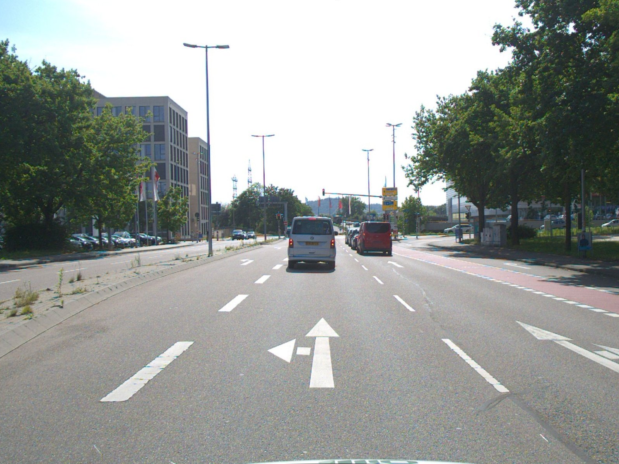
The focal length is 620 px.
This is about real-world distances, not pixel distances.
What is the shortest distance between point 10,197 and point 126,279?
1196 inches

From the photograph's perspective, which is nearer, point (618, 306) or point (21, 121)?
point (618, 306)

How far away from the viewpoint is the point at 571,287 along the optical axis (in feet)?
54.7

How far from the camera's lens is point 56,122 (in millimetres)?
34746

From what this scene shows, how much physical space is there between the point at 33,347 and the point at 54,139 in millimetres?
26790

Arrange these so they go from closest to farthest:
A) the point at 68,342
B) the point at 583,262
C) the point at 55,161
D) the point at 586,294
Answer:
1. the point at 68,342
2. the point at 586,294
3. the point at 583,262
4. the point at 55,161

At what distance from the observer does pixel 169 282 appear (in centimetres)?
1720

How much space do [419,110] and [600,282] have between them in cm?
4061

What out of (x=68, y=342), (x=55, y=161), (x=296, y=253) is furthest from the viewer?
(x=55, y=161)

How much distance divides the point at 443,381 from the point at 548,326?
4.50 meters

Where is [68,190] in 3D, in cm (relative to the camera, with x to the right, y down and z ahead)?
(-1633, -271, 4303)

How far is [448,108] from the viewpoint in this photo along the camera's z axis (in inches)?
2168

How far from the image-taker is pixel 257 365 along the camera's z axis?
273 inches

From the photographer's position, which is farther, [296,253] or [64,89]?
[64,89]

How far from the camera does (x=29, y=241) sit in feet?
149

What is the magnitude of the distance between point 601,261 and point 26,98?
28.2m

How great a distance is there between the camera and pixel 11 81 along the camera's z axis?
31.9 m

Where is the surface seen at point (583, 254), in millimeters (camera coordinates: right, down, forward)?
(14173, 1113, 31727)

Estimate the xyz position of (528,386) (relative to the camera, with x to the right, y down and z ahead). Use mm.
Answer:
(2138, 1437, 6022)

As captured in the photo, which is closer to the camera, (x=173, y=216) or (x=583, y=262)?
(x=583, y=262)

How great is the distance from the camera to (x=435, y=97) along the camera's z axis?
58584mm

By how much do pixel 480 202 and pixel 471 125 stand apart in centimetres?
1302

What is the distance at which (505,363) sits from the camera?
23.3 feet
